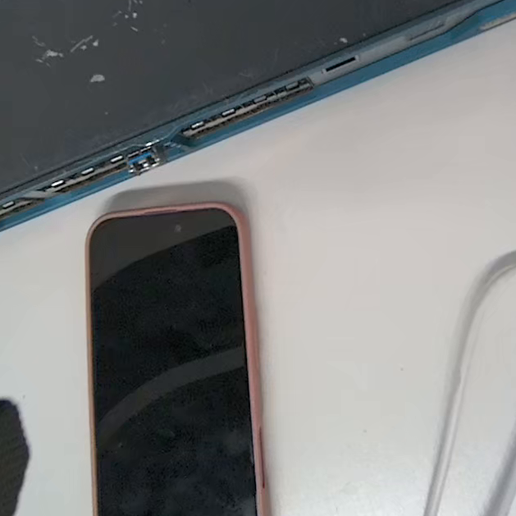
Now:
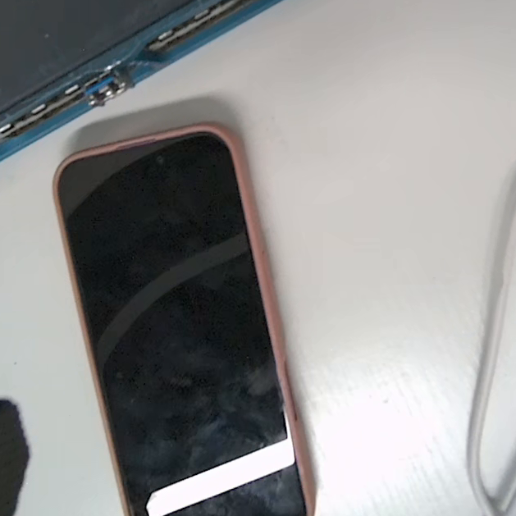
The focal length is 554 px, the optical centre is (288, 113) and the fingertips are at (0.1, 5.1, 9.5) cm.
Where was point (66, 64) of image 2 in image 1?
[116, 136]
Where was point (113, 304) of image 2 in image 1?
[119, 353]
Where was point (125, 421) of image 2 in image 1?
[111, 464]
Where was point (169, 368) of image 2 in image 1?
[157, 418]
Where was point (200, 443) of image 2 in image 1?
[174, 496]
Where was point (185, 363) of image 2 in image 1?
[172, 415]
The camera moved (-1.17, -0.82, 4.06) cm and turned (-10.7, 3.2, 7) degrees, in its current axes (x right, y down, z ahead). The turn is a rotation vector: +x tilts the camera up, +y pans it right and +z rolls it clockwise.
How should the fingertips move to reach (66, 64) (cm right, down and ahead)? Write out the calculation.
Match in image 1: (116, 136)
Lens distortion: small
With the camera's turn undone = (116, 136) rotated by (10.7, -3.2, -7) degrees = (78, 55)
Disparity in x = 78 - 66 = 12 px
Pixels from centre = 78 - 288 = -210 px
Depth = (focal length × move right - pixels from centre × move ahead) / disparity = (554 × (-1.17) - (-210) × 4.06) / 12 = (-648.18 - (-852.6)) / 12 = 204.42 / 12 = 17.0 cm
Right of the camera = (x - centre x) × depth / focal length = (66 - 288) × 17.0 / 554 = -6.8 cm
Down from the camera = (y - centre y) × depth / focal length = (64 - 113) × 17.0 / 554 = -1.5 cm
Offset = (right, down, depth) - fingertips = (-6.8, -1.5, 17.0) - (0.1, 5.1, 9.5) = (-6.9, -6.6, 7.5) cm
Would closing now pinch that exact spot? no
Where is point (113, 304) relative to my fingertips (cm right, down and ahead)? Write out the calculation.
Match in image 1: (119, 353)
Lens distortion: small, but non-square pixels can throw off triangulation
Depth ≈ 21.3 cm
Right of the camera ≈ -6.7 cm
Down from the camera ≈ 6.9 cm
Offset = (right, down, depth) - fingertips = (-6.7, 6.9, 21.3) - (0.1, 5.1, 9.5) = (-6.8, 1.8, 11.8) cm
Would closing now pinch that exact spot? no
